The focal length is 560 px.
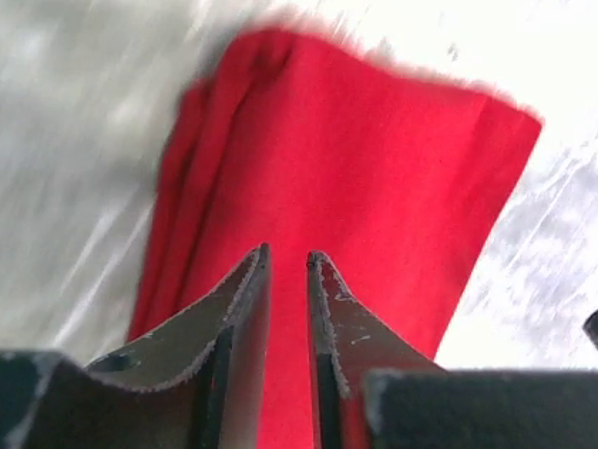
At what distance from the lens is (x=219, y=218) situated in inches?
8.44

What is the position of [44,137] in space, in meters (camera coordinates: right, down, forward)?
(-0.080, -0.028, 0.176)

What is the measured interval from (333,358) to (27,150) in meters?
0.14

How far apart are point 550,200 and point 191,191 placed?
0.33 metres

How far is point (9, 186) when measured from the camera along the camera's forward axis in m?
0.17

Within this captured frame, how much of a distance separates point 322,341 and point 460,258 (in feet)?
0.86

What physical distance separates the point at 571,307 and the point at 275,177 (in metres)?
0.48

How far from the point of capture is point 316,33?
0.742ft

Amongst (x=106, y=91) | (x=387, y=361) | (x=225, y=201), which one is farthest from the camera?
(x=225, y=201)

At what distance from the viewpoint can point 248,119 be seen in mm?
205

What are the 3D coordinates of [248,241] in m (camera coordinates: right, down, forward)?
(-0.020, 0.007, 0.222)

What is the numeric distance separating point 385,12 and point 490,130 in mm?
98

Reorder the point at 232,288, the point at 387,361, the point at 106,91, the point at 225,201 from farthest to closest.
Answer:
the point at 225,201, the point at 106,91, the point at 232,288, the point at 387,361

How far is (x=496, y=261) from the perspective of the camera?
1.375 ft

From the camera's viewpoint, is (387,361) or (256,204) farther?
(256,204)

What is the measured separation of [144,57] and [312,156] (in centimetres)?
7.4

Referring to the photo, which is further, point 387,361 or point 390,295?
point 390,295

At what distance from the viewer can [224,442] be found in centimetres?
7.9

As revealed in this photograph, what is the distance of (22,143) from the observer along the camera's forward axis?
0.17m

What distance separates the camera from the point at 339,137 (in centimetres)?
22.8

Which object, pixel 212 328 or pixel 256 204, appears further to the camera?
pixel 256 204

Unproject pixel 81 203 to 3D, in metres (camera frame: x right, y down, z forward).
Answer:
(-0.075, -0.007, 0.193)

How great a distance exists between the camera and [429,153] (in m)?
0.27
